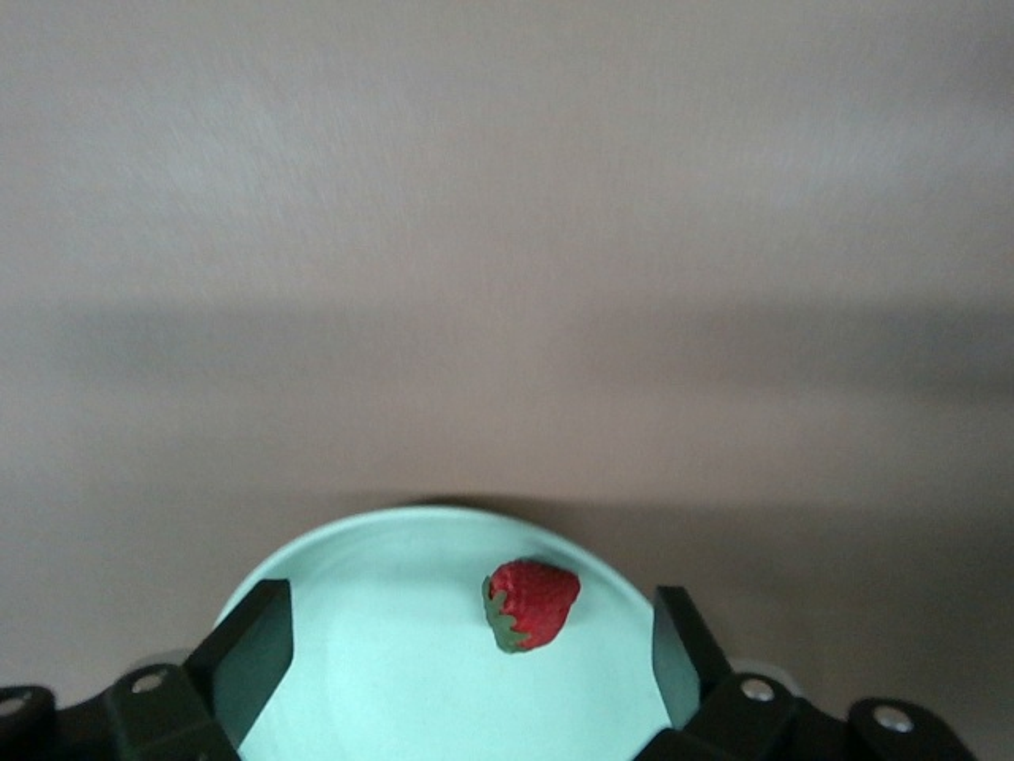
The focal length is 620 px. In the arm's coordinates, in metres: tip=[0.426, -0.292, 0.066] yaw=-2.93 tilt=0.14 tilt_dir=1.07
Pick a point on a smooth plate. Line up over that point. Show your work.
Smooth plate: pixel (366, 668)
Where the gripper would land: (498, 527)
Gap right in the image ~ -0.059 m
Gap up in the image ~ -0.071 m
Image right, in the arm's axes = (cos(yaw), sin(yaw)) = (cos(-2.93), sin(-2.93)) = (-0.978, -0.210)
Image up, in the arm's axes = (-sin(yaw), cos(yaw)) = (0.210, -0.978)
Move = gap right * image right + gap up * image up = -0.059 * (-0.978, -0.210) + (-0.071) * (0.210, -0.978) = (0.043, 0.082) m
New position = tip + move = (0.426, -0.292) + (0.043, 0.082) = (0.469, -0.210) m
Distance to move = sqrt(0.043**2 + 0.082**2) = 0.093 m
Already lined up (within 0.02 m)? 0.093 >= 0.02, so no
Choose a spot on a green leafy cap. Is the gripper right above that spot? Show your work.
Green leafy cap: pixel (503, 628)
Where the gripper would land: (498, 527)
Gap right in the image ~ 0.003 m
Gap up in the image ~ -0.029 m
Image right, in the arm's axes = (cos(yaw), sin(yaw)) = (cos(-2.93), sin(-2.93)) = (-0.978, -0.210)
Image up, in the arm's axes = (-sin(yaw), cos(yaw)) = (0.210, -0.978)
Move = gap right * image right + gap up * image up = 0.003 * (-0.978, -0.210) + (-0.029) * (0.210, -0.978) = (-0.009, 0.028) m
New position = tip + move = (0.426, -0.292) + (-0.009, 0.028) = (0.417, -0.264) m
Distance to move = sqrt((-0.009)**2 + 0.028**2) = 0.029 m
Lined up (within 0.02 m)? 0.029 >= 0.02, so no
